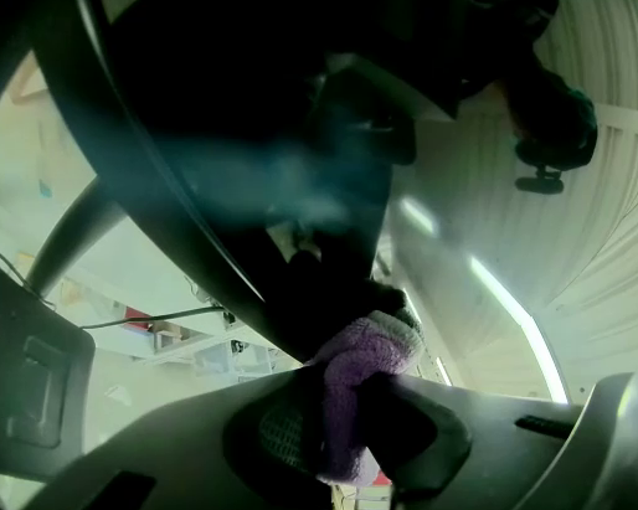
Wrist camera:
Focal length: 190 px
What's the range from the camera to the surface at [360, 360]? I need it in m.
0.086

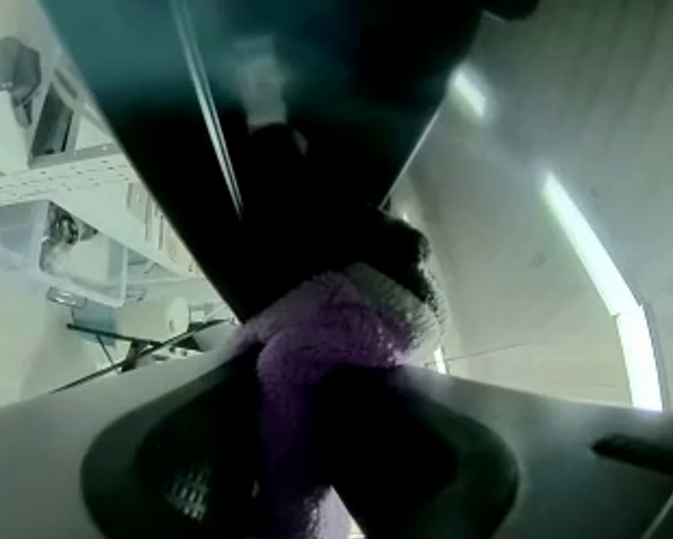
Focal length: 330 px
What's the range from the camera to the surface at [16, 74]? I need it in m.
0.353

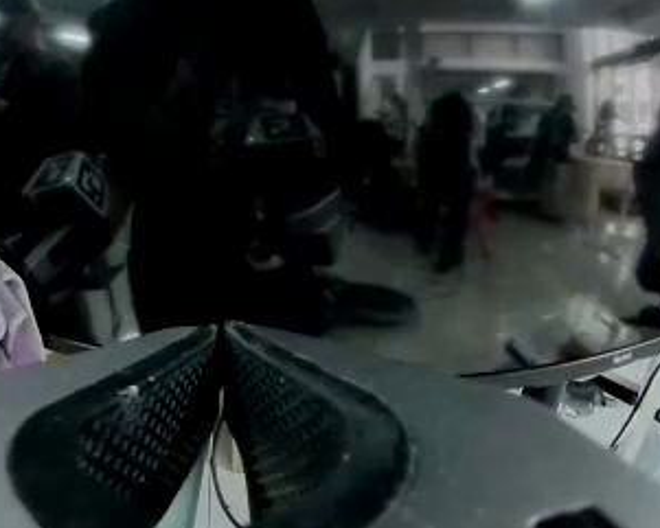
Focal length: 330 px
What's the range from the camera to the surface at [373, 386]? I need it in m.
0.083

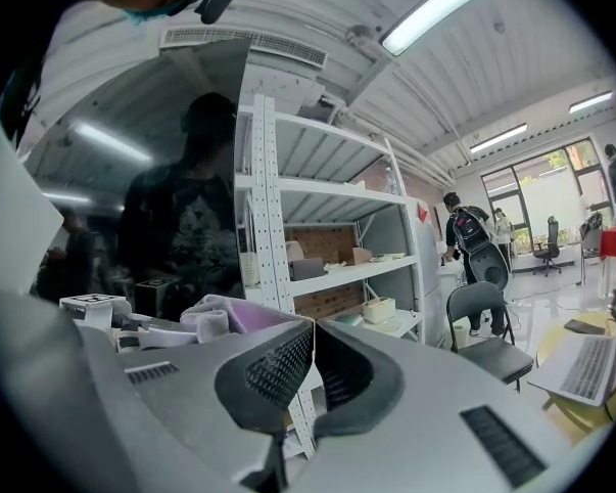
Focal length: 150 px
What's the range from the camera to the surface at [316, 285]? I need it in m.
0.649

